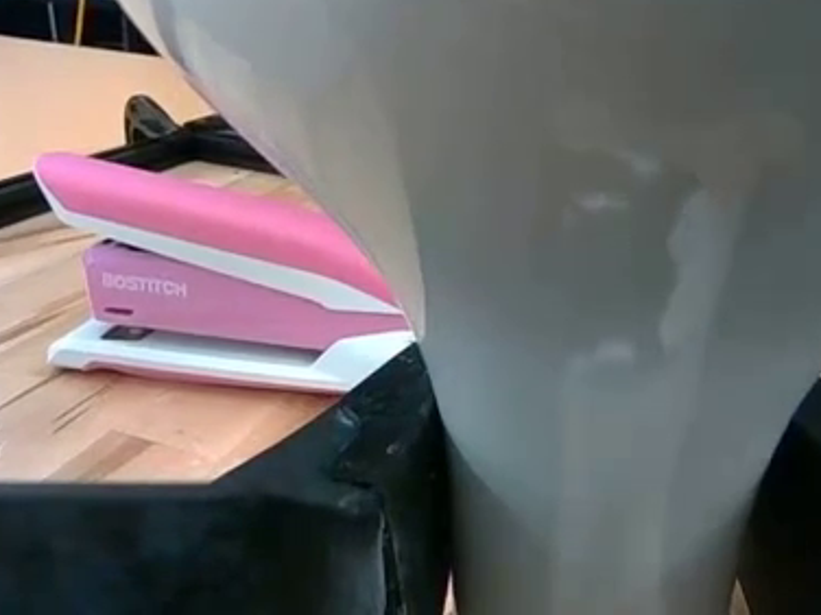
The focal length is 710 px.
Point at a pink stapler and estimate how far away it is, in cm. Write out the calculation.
Position in the image: (241, 299)
Endpoints: (209, 380), (230, 192)
Size in the image = sqrt((230 - 209)^2 + (380 - 192)^2) = 189 px
Real size ≈ 7.0 cm
Depth = focal length * real size / size in the image = 710 * 7.0 / 189 = 26.3 cm
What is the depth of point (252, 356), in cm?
26.3
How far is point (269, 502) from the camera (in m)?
0.04
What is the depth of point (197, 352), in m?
0.26
